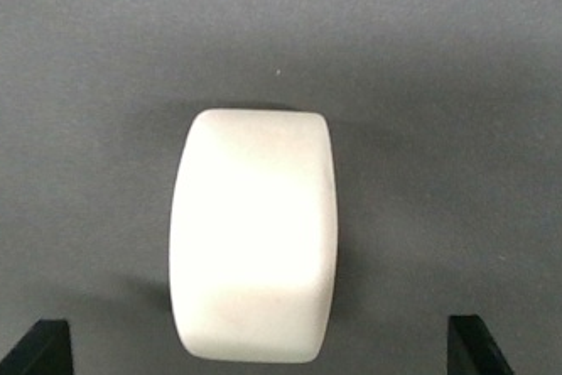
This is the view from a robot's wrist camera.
Operator: To grasp the bun seen at [255, 235], what opening width is needed (mm)?
Robot: Maybe 35 millimeters.
Operator: Report the longest visible dimension of the bun seen at [255, 235]. Give it in mm.
Robot: 57 millimeters.
